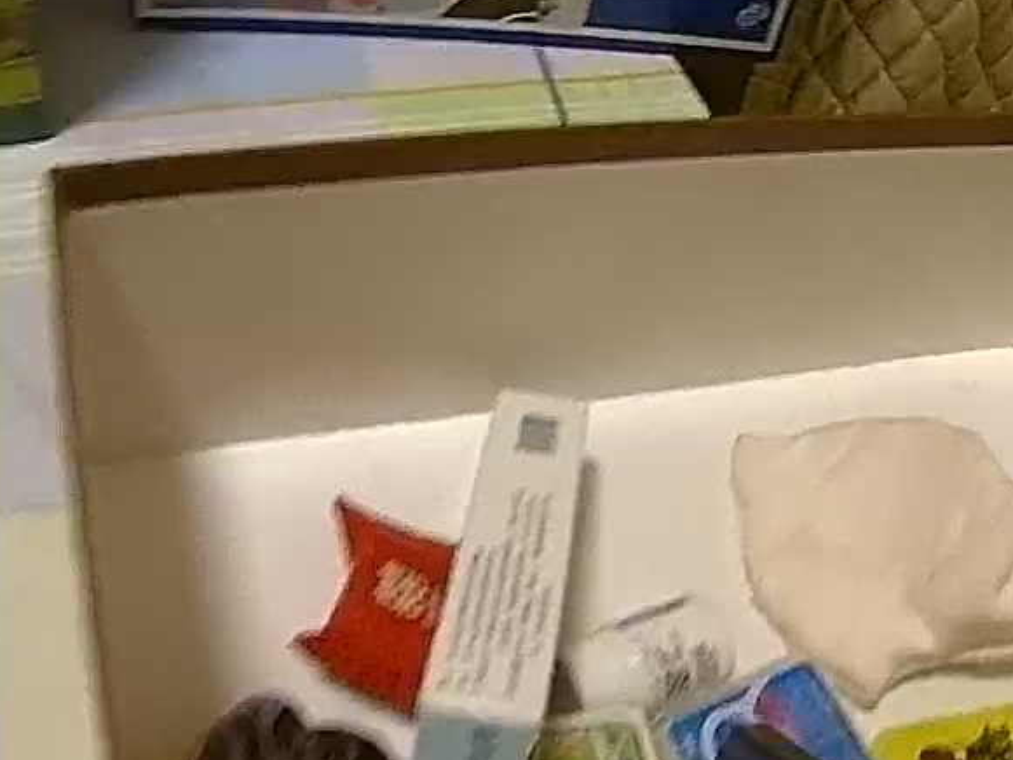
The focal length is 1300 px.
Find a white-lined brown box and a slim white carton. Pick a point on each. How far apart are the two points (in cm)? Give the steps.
White-lined brown box: pixel (553, 264), depth ≈ 34.8 cm
Slim white carton: pixel (501, 612), depth ≈ 28.7 cm
Difference in the image plane ≈ 8.8 cm
Depth difference = 34.8 - 28.7 = 6.1 cm
Total distance = √(difference in the image plane² + depth difference²) = √(8.8² + 6.1²) = 10.7 cm
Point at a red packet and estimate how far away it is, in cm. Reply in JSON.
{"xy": [379, 603], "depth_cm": 33.3}
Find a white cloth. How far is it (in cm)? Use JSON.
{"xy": [902, 560], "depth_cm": 34.6}
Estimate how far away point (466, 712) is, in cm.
26.3
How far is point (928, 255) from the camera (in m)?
0.38
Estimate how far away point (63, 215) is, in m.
0.30
